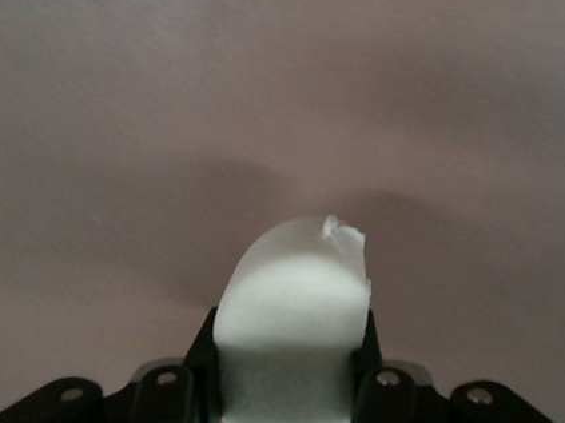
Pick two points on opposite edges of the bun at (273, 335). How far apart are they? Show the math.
Physical size ≈ 3.6 cm
Edges: (214, 324), (353, 350)
Size in pixels = √((353 − 214)² + (350 − 324)²) = 141 px
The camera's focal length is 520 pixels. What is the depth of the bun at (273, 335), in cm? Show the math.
Distance from the camera = focal length × physical size / size in pixels = 520 × 3.6 / 141 = 13.3 cm
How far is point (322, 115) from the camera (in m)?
0.184
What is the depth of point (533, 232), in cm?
19.0
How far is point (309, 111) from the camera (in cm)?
18.4
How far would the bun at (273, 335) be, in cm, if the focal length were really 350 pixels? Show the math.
Distance from the camera = focal length × physical size / size in pixels = 350 × 3.6 / 141 = 8.9 cm
